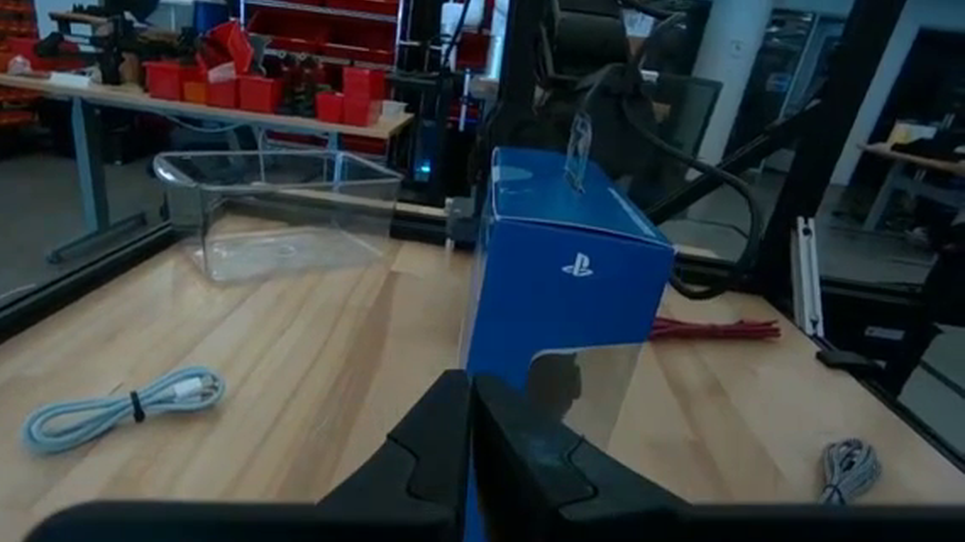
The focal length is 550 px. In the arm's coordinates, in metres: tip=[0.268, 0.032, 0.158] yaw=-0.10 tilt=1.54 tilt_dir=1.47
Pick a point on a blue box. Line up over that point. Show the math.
Blue box: pixel (576, 258)
Spot straight below the gripper: below the image
Gap right in the image ≈ 0.042 m
Gap up in the image ≈ 0.094 m
Image right, in the arm's axes = (cos(yaw), sin(yaw)) = (cos(-0.10), sin(-0.10)) = (0.995, -0.100)
Image up, in the arm's axes = (-sin(yaw), cos(yaw)) = (0.100, 0.995)
Move = gap right · image right + gap up · image up = 0.042 · (0.995, -0.100) + 0.094 · (0.100, 0.995) = (0.051, 0.089) m
Goal = tip + move = (0.268, 0.032) + (0.051, 0.089) = (0.319, 0.121) m
Distance to move = √(0.051² + 0.089²) = 0.103 m
Already lined up (within 0.02 m)? 0.103 ≥ 0.02, so no
